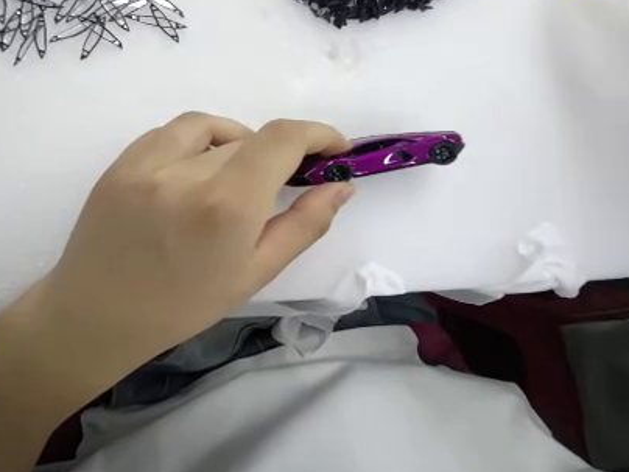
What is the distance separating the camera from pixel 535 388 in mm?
916

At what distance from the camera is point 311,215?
6.90 inches

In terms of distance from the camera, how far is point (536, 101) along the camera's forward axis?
0.792 ft

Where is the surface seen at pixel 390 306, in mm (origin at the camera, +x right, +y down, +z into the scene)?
(51, 62, 400)

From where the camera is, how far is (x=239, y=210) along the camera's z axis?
0.145 meters

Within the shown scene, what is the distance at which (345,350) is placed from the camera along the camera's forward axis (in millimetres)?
354

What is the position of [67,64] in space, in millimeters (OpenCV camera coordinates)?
(-102, -92, 175)

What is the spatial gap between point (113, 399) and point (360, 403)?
5.44 inches

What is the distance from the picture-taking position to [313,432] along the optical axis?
264 millimetres

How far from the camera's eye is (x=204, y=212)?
0.142 m

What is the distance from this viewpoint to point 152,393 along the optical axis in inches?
12.49

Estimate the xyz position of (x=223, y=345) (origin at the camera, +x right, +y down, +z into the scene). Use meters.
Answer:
(-0.060, 0.088, 0.335)

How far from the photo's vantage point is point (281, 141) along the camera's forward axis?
15.0cm
